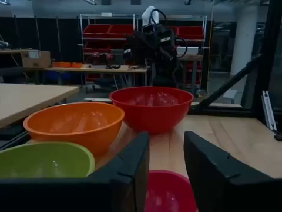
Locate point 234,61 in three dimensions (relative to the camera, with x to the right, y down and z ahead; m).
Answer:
(2.495, -1.197, 4.905)

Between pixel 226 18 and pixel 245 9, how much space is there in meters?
0.471

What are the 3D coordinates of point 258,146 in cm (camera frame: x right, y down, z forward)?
(32.3, 11.1, 50.0)

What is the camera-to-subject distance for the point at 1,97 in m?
0.853

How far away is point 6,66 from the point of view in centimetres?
364.5

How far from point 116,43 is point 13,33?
2372 mm

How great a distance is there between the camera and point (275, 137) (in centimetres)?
54.3

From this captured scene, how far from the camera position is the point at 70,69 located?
124.24 inches

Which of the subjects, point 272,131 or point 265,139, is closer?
point 265,139

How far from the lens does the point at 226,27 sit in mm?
4771

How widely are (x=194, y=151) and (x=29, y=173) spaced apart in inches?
14.40

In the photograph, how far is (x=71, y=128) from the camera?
53.1 centimetres

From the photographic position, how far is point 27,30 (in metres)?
4.510

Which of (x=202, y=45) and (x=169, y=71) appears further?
(x=202, y=45)

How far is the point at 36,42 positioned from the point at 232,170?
210.25 inches

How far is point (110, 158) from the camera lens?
18.13 inches

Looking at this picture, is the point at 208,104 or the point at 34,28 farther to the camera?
the point at 34,28
